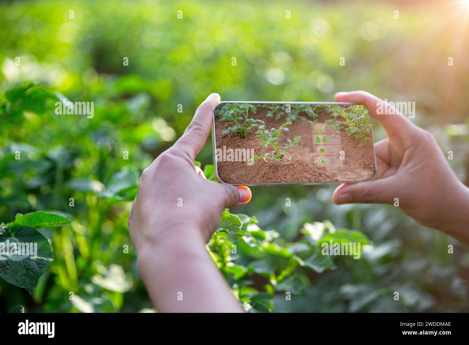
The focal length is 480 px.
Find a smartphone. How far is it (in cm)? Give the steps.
Position in the image: (292, 143)
Endpoints: (213, 142), (372, 144)
Apparent span = √((372 - 213)² + (144 - 142)²) = 159 px
Physical span ≈ 15.0 cm
Depth = focal length × physical span / apparent span = 480 × 15.0 / 159 = 45.3 cm
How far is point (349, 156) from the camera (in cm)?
46.8
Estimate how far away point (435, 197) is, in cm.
48.6
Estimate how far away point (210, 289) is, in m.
0.327
